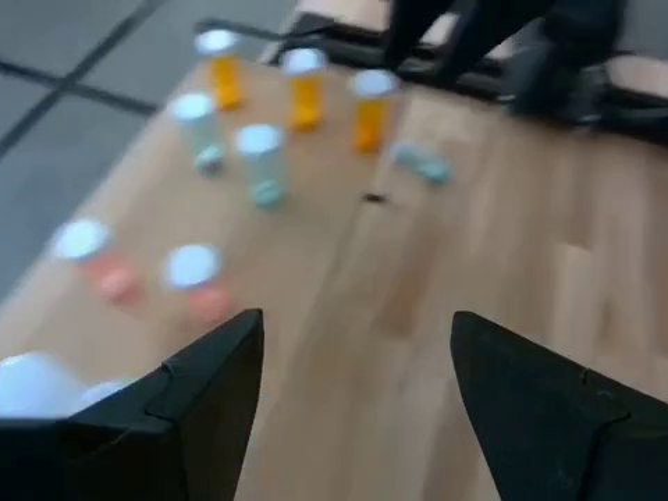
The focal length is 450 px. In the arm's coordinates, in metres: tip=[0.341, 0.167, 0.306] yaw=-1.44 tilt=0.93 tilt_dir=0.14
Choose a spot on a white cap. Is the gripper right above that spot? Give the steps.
White cap: pixel (194, 259)
Spot straight below the gripper: (345, 483)
Offset right in the image ≈ -0.084 m
Offset up in the image ≈ 0.089 m
Image right, in the arm's axes = (cos(yaw), sin(yaw)) = (cos(-1.44), sin(-1.44)) = (0.130, -0.991)
Image up, in the arm's axes = (-sin(yaw), cos(yaw)) = (0.991, 0.130)
Move = offset right * image right + offset up * image up = -0.084 * (0.130, -0.991) + 0.089 * (0.991, 0.130) = (0.077, 0.095) m
New position = tip + move = (0.341, 0.167) + (0.077, 0.095) = (0.418, 0.262) m
Length of the move = sqrt(0.077^2 + 0.095^2) = 0.122 m
Lined up (within 0.02 m)? 0.122 >= 0.02, so no
